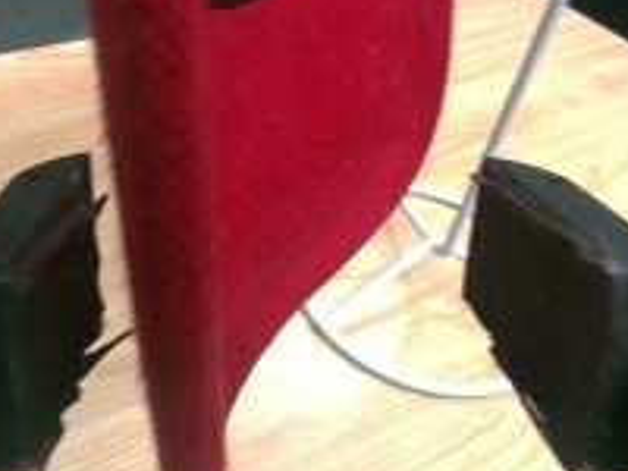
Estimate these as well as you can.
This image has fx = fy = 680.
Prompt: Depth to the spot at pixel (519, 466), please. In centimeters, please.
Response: roughly 29.7 cm

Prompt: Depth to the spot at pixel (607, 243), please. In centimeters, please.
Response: roughly 8.4 cm

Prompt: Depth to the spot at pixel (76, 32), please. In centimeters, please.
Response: roughly 153.7 cm

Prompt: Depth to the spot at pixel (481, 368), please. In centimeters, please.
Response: roughly 32.8 cm

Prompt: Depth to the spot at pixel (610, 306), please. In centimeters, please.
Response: roughly 7.9 cm

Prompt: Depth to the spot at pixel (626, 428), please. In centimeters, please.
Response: roughly 8.4 cm

